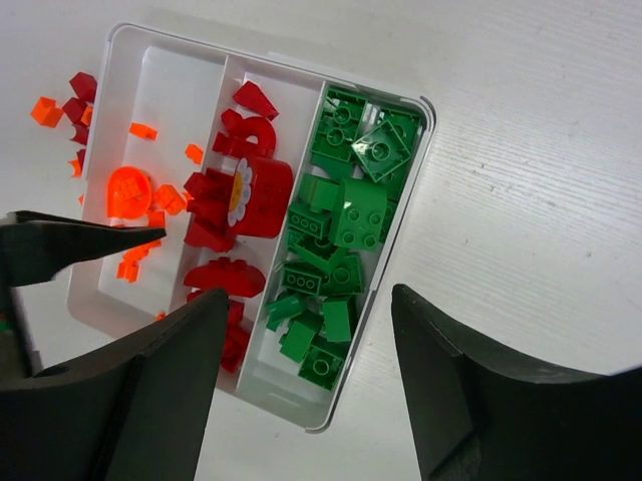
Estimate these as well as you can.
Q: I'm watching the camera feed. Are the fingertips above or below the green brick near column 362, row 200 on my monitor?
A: below
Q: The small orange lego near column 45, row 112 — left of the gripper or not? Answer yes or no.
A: yes
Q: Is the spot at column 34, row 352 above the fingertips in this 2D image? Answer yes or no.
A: no
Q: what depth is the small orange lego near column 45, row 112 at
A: 0.372 m
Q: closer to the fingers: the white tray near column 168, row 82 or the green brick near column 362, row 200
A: the green brick
